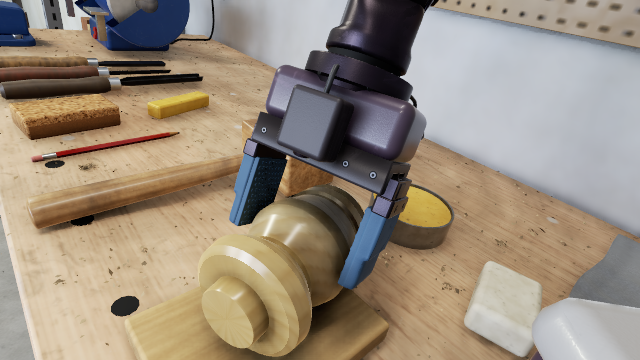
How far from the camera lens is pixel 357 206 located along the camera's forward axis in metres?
0.272

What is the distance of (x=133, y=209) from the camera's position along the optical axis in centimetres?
35.5

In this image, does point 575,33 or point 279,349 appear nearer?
point 279,349

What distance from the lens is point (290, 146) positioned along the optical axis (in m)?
0.196

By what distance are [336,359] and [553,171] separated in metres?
0.479

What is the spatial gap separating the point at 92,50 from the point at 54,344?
815 millimetres

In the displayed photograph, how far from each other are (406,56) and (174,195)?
291 millimetres

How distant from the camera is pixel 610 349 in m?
0.070

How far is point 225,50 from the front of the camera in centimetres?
106.3

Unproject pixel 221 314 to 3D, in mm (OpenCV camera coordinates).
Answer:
(-55, 75, 197)

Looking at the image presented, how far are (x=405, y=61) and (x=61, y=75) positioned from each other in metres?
0.646

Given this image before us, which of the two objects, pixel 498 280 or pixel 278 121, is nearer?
pixel 278 121

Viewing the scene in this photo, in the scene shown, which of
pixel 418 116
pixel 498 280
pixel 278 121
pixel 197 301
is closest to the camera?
pixel 418 116

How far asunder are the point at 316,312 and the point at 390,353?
0.206 ft

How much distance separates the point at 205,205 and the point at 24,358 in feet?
3.702

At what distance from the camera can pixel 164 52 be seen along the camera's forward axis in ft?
3.027

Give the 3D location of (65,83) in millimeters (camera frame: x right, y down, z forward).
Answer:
(-405, -154, 560)

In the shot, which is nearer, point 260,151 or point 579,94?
point 260,151

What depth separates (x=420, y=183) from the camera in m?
0.508

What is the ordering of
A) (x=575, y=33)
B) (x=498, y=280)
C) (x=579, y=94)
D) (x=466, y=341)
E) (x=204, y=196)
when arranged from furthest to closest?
1. (x=579, y=94)
2. (x=575, y=33)
3. (x=204, y=196)
4. (x=498, y=280)
5. (x=466, y=341)

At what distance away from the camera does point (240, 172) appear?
0.246m

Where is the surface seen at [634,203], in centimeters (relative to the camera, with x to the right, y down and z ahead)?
(42.3, 3.2, 47.4)

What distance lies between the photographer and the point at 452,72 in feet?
2.019
